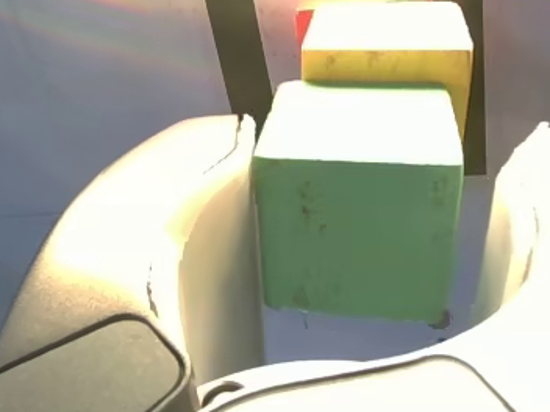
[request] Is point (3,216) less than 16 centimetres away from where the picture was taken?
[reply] nope
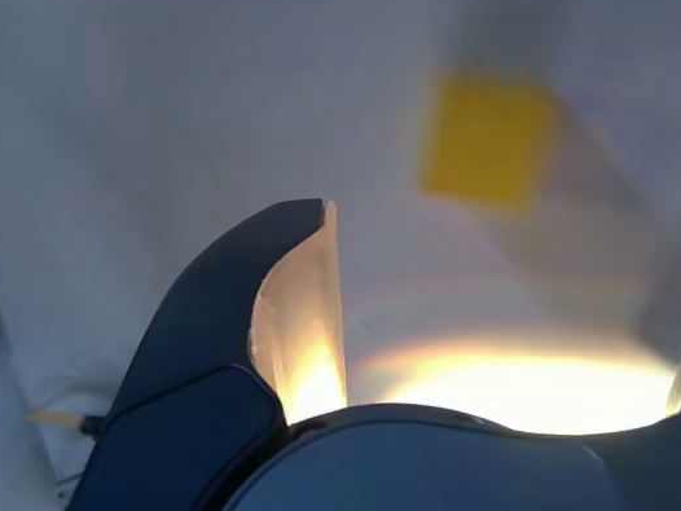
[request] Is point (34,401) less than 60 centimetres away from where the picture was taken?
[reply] yep
